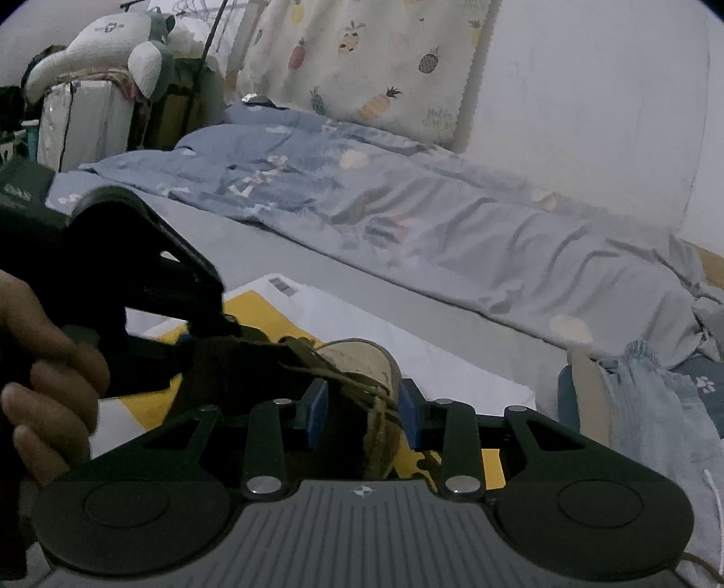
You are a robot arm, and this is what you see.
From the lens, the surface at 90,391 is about 0.096 meters away.
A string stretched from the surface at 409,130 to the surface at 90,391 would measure 1.282 meters.
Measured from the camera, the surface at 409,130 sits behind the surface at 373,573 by 1.103 meters.
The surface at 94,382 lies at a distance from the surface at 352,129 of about 1.234 meters.
